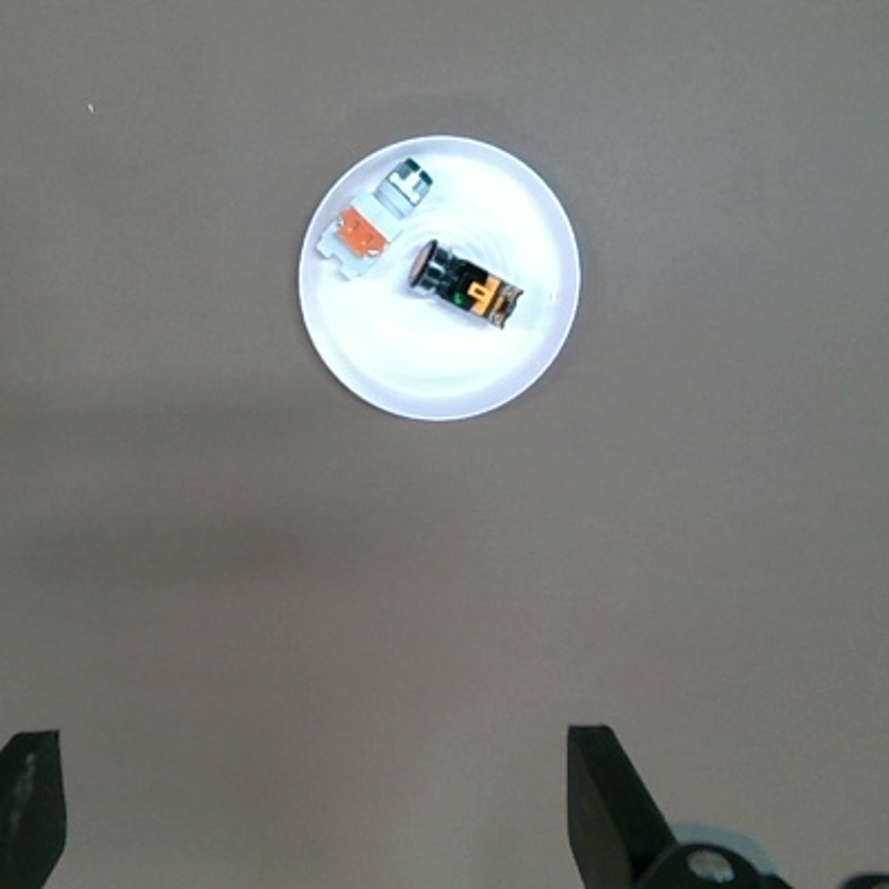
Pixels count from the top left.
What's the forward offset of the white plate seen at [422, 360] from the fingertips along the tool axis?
43.4 centimetres.
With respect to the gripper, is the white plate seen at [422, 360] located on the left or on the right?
Right.
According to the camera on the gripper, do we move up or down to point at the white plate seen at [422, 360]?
Up.
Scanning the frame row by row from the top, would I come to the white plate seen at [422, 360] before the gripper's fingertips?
Yes.
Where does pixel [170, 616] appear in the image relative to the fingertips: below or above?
Above.
